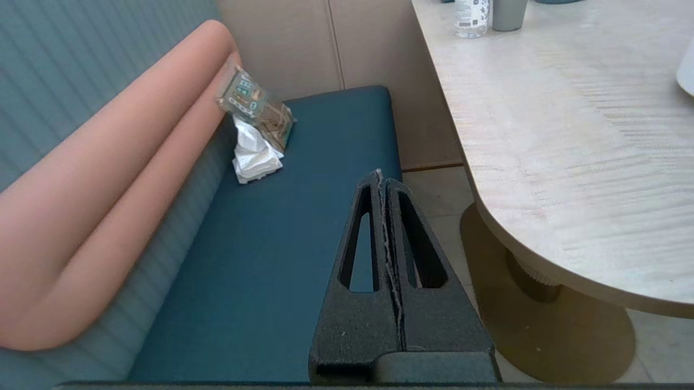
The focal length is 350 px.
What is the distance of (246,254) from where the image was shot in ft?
2.760

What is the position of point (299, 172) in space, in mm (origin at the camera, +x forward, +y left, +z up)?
(1078, 155, 77)

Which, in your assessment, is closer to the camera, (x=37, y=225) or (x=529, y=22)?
(x=37, y=225)

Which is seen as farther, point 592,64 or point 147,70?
point 147,70

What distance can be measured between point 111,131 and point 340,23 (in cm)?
102.3

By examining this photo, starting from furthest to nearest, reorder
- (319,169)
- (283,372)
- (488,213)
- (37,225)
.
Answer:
(319,169), (283,372), (37,225), (488,213)

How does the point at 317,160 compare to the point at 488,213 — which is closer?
the point at 488,213

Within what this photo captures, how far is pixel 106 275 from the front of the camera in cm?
58.6

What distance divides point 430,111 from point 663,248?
1.396 m

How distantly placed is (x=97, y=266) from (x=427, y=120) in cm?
141.9

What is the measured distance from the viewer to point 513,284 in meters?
1.143

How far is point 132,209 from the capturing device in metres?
0.672

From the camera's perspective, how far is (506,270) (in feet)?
3.888

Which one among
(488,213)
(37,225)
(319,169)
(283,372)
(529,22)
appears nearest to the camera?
(488,213)

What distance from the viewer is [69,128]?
61.3 cm

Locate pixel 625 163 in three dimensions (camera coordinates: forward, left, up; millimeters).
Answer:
(393, -311, 38)

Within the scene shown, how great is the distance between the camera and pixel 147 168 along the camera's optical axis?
2.430ft

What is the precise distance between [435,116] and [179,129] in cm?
114.0

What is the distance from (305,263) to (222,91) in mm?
631

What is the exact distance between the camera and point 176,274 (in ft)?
2.735

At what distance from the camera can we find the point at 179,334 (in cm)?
69.5

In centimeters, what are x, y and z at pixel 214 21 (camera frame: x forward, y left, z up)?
(120.2, 46.5, 60.7)

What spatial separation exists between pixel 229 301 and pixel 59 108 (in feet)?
1.540
